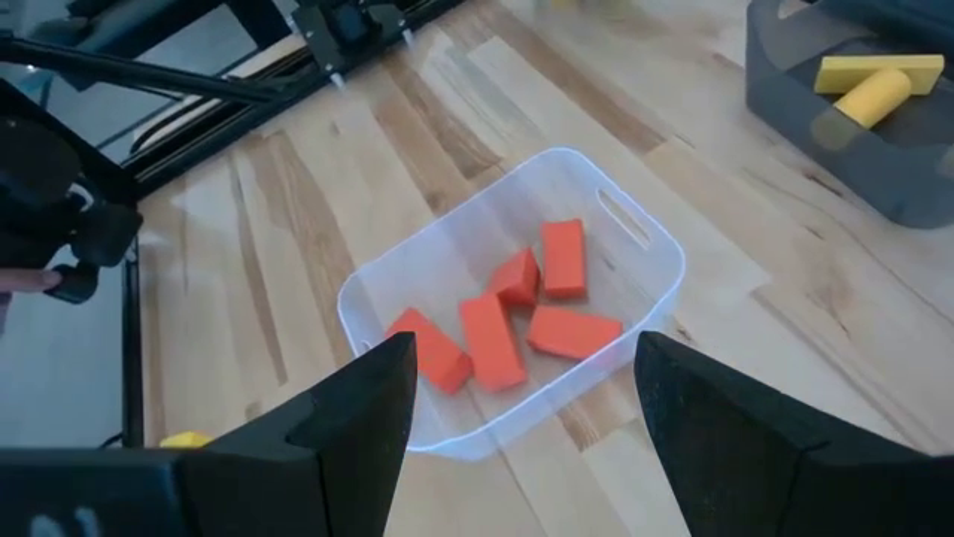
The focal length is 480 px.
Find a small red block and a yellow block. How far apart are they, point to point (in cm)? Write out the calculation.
Small red block: pixel (568, 334), depth ~ 33.2 cm
Yellow block: pixel (845, 69), depth ~ 36.4 cm
Difference in the image plane ~ 29.4 cm
Depth difference = 36.4 - 33.2 = 3.2 cm
Total distance = sqrt(difference in the image plane**2 + depth difference**2) = sqrt(29.4**2 + 3.2**2) = 29.6 cm
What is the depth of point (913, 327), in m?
0.288
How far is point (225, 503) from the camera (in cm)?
4.2
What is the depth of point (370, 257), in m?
0.452
